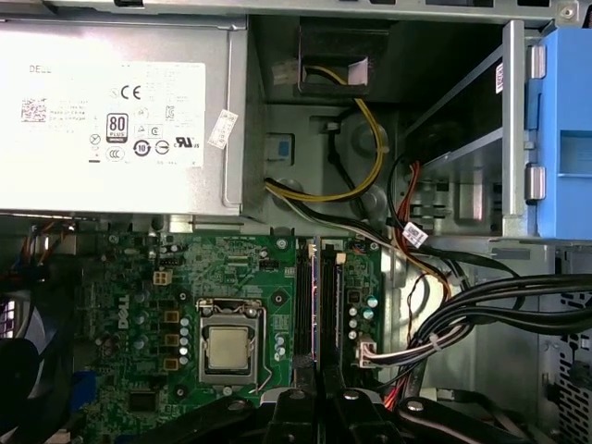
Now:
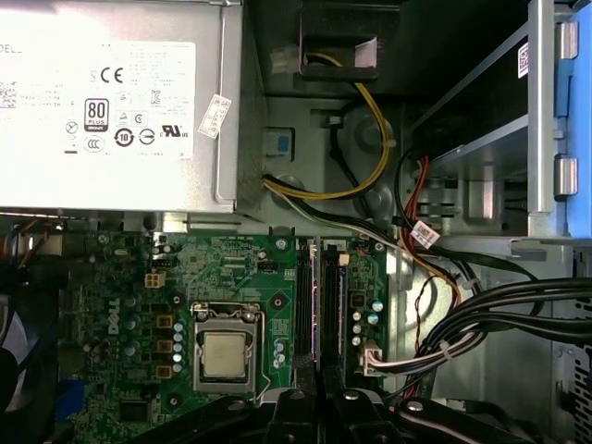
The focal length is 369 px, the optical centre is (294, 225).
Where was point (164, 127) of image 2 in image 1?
[177, 138]
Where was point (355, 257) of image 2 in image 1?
[352, 256]
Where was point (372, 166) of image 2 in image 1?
[367, 170]
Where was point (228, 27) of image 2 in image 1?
[234, 49]
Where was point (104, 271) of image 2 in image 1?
[115, 269]
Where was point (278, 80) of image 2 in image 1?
[279, 90]
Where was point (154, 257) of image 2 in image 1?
[162, 256]
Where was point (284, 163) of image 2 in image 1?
[284, 167]
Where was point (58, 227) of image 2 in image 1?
[71, 227]
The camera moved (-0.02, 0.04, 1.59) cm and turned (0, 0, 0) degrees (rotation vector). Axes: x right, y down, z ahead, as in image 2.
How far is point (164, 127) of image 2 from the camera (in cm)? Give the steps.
Match in image 1: (177, 138)
Lens distortion: small
Without the rotation = (177, 138) rotated by (0, 0, 0) degrees = (177, 138)
Parallax in x = 177 - 164 = 13 px
Pixels from centre = 177 - 294 = -117 px
Depth = (focal length * move right - pixels from centre * move ahead) / parallax = (369 * (-0.02) - (-117) * 1.59) / 13 = (-7.38 - (-186.03)) / 13 = 178.65 / 13 = 13.7 cm
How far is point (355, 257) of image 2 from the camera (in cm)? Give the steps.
Match in image 1: (352, 256)
Lens distortion: small
Without the rotation = (352, 256) rotated by (0, 0, 0) degrees = (352, 256)
Parallax in x = 352 - 355 = -3 px, too small to triangulate
Estimated depth ≈ 27.2 cm
